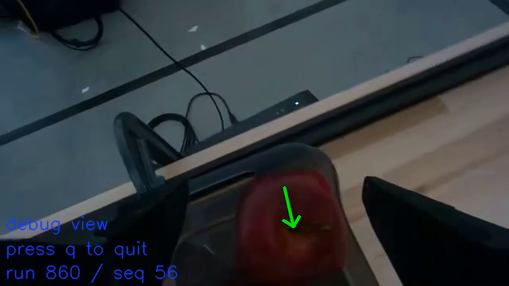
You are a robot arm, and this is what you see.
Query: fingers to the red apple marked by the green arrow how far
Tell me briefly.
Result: The fingertips are 0.025 meters from the red apple marked by the green arrow.
